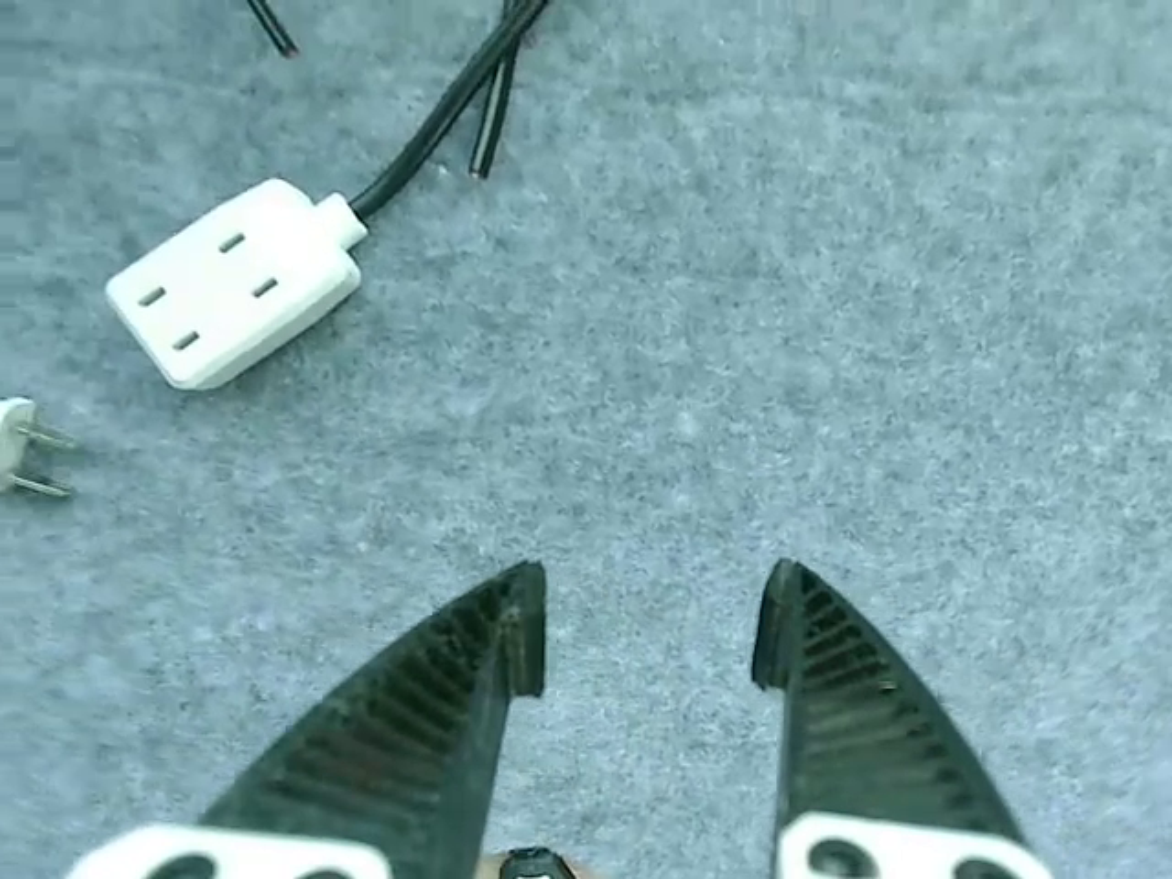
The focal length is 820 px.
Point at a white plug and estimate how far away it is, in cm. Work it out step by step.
Pixel: (262, 266)
Opposite edges: (144, 347), (349, 208)
Apparent size = sqrt((349 - 144)^2 + (347 - 208)^2) = 248 px
True size ≈ 5.6 cm
Distance = focal length * true size / apparent size = 820 * 5.6 / 248 = 18.5 cm
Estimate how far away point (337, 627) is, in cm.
22.5
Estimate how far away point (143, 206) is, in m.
0.204
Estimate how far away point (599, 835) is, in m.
0.241
